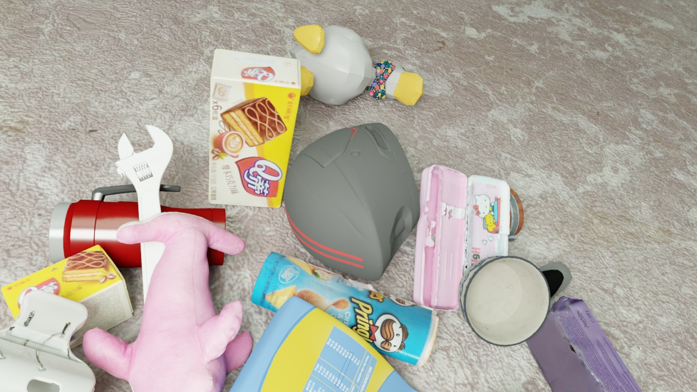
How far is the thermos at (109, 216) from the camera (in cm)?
63.8
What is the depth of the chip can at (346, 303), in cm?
63.4
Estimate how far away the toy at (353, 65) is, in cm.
93.9
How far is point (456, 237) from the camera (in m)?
0.692
